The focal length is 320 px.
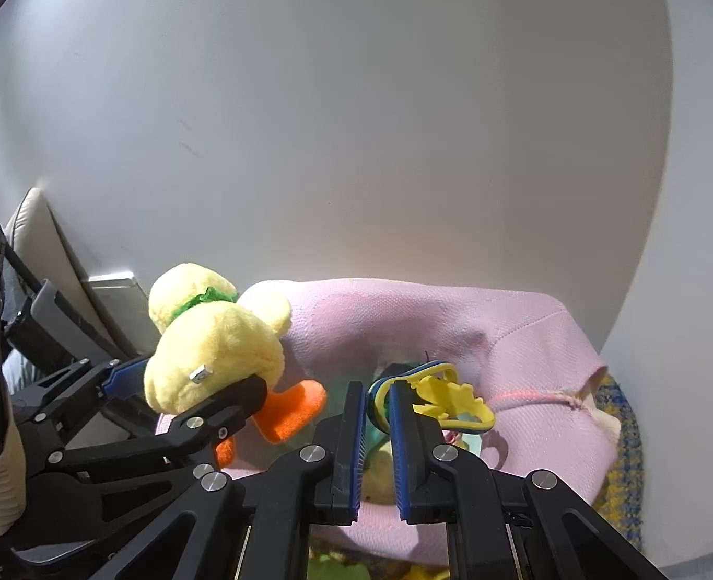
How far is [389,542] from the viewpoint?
12.1 cm

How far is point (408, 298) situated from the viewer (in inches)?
10.14

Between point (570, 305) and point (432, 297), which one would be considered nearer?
point (432, 297)

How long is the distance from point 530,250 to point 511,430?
0.238 m

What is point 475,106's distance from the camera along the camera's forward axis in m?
0.250

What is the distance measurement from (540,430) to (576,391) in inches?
1.37

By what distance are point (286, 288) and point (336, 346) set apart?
73 millimetres

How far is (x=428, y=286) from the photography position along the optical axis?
0.259 m

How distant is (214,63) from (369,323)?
12.92 inches

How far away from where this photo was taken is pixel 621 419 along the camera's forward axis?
24.3 centimetres

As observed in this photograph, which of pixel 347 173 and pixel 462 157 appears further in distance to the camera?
pixel 347 173

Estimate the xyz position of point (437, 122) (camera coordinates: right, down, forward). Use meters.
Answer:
(0.075, -0.161, 0.270)

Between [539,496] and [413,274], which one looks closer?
[539,496]

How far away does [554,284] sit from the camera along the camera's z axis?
0.343 metres

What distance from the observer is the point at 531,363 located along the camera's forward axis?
180 mm

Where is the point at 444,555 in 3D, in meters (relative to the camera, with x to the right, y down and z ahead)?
(0.041, 0.128, 0.112)

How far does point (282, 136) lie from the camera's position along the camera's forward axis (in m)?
0.315
